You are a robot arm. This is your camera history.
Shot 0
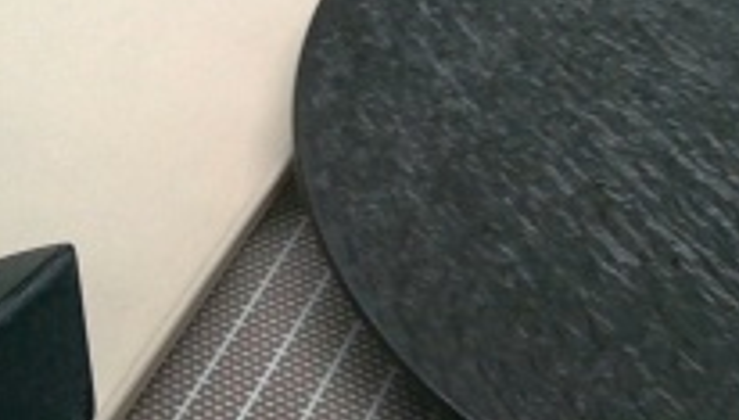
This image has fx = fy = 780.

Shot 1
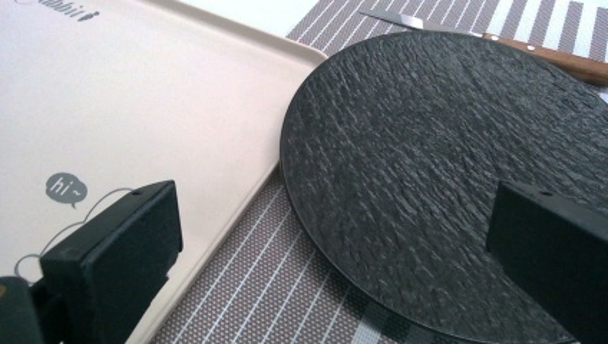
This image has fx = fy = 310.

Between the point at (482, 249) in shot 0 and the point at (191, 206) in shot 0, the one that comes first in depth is the point at (482, 249) in shot 0.
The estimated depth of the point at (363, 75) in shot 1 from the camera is 219mm.
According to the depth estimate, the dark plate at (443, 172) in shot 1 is 183mm from the camera.
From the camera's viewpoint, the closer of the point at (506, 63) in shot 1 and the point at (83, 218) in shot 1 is the point at (83, 218) in shot 1.
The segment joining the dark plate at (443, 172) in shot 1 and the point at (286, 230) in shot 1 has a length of 99mm.
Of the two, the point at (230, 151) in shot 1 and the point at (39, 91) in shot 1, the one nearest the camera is the point at (230, 151) in shot 1.
